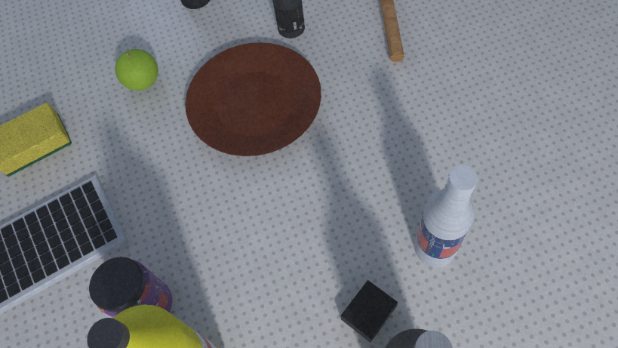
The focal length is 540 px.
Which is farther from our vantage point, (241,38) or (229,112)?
(241,38)

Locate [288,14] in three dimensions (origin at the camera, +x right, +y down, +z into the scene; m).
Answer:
(-0.035, -0.275, 0.925)

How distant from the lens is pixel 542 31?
0.945m

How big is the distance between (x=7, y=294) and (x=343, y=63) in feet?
2.099

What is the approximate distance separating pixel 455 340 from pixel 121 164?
582mm

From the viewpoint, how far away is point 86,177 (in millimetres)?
881

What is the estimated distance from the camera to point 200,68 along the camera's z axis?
93.3cm

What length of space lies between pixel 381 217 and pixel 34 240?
1.722 feet

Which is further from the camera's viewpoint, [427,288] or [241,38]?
[241,38]

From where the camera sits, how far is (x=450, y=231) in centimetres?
64.4

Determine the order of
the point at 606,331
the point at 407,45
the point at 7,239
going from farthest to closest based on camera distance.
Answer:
the point at 407,45 > the point at 7,239 > the point at 606,331

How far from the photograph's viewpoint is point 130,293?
26.10 inches

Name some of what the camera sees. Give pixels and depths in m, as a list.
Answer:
- box (369, 311): 0.721 m
- plate (253, 99): 0.920 m
- jar (127, 287): 0.667 m
- bottle (447, 219): 0.632 m

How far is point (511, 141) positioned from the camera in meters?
0.851

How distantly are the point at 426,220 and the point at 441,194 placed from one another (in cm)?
4.9

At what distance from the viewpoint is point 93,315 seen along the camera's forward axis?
777mm

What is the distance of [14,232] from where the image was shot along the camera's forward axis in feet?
2.723

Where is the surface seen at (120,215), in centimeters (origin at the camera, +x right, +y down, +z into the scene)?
(-29.5, 6.5, 84.5)
